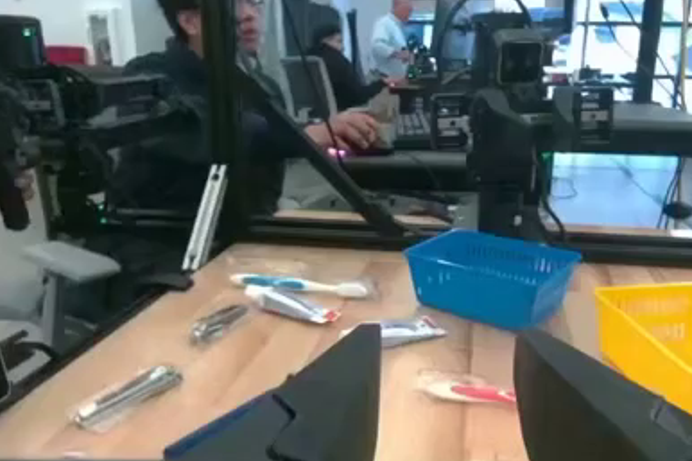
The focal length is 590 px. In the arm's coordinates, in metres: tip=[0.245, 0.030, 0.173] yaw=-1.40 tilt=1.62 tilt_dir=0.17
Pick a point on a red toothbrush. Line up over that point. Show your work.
Red toothbrush: at (463, 391)
Going straight down, the gripper lands: below the image
Offset right in the image ≈ 0.039 m
Offset up in the image ≈ 0.290 m
Image right, in the arm's axes = (cos(yaw), sin(yaw)) = (cos(-1.40), sin(-1.40)) = (0.170, -0.985)
Image up, in the arm's axes = (-sin(yaw), cos(yaw)) = (0.985, 0.170)
Move = offset right × image right + offset up × image up = 0.039 × (0.170, -0.985) + 0.290 × (0.985, 0.170) = (0.292, 0.011) m
Target = tip + move = (0.245, 0.030) + (0.292, 0.011) = (0.537, 0.041) m
Length of the move = √(0.292² + 0.011²) = 0.292 m
Lined up to begin with (within 0.02 m)? 0.292 ≥ 0.02, so no
